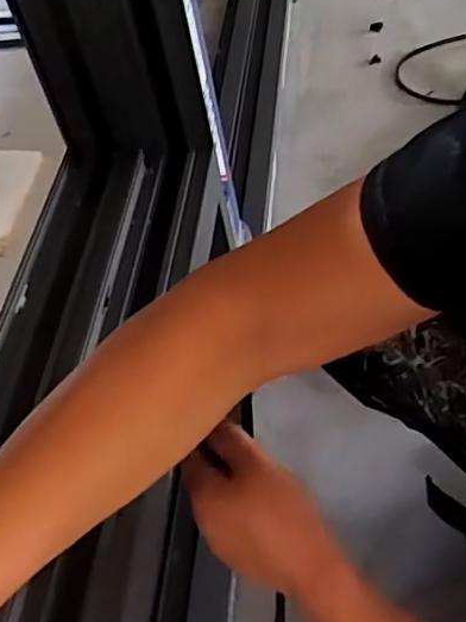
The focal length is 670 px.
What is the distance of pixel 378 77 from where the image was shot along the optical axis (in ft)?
4.307

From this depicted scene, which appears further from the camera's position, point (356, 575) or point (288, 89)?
point (288, 89)

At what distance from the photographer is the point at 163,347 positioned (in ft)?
1.065

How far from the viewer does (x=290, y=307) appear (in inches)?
12.42

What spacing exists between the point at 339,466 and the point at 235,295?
0.559 metres

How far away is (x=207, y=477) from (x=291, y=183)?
79.7 cm

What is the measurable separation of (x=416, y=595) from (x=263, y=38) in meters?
1.092

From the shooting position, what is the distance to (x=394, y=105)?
124.7 cm

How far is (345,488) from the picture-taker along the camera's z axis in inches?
32.58

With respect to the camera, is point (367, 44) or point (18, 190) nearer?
point (18, 190)

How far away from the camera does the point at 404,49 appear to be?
1341 millimetres

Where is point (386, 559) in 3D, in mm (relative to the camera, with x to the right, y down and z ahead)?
(160, 259, 742)

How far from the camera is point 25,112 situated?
4.269 ft

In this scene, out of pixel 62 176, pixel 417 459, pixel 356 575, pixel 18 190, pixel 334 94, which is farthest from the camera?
pixel 334 94

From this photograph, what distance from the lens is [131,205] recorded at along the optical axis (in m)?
0.600

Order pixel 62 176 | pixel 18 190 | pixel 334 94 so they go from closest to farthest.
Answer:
pixel 62 176 → pixel 18 190 → pixel 334 94

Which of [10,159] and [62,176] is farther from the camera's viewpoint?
[10,159]

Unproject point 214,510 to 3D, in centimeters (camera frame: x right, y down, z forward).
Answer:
(-1.1, 11.7, 40.6)

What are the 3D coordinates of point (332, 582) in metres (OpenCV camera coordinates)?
(0.052, 0.142, 0.373)

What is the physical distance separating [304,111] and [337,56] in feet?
0.632

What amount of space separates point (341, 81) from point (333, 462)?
0.792m

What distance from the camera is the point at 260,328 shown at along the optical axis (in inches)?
12.83

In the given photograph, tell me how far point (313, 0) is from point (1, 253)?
0.927 meters
